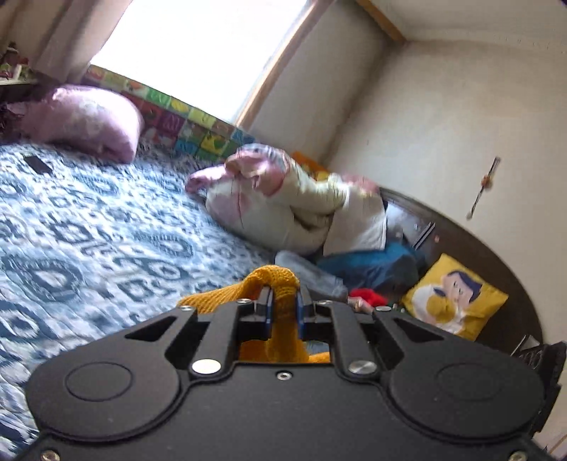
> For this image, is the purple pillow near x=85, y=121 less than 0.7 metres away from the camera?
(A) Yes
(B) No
(B)
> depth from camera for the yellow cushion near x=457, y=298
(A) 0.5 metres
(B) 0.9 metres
(B)
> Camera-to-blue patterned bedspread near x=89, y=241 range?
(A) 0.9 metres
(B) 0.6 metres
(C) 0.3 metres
(B)
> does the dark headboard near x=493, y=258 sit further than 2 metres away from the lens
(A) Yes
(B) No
(B)
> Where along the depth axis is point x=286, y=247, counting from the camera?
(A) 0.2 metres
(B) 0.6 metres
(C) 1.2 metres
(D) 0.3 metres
(C)
